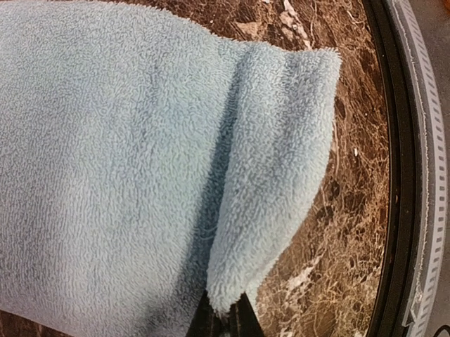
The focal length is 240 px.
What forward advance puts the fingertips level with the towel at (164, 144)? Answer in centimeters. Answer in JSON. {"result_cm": 3.2}
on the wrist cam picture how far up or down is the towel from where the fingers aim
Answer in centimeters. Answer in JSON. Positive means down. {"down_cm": -5.6}
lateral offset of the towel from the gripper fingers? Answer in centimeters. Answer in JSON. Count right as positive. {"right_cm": -2.5}
